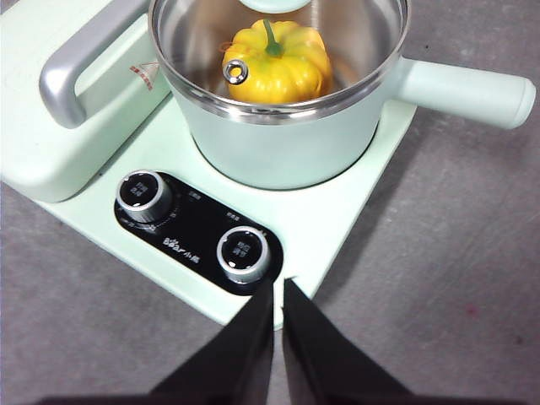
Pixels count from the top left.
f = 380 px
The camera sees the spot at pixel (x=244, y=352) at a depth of 3.1 in.
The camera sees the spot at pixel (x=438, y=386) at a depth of 10.5 in.
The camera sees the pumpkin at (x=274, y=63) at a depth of 10.4 in.
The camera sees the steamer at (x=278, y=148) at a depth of 9.0 in.
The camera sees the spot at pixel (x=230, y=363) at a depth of 3.0 in.
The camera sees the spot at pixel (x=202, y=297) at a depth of 9.8 in.
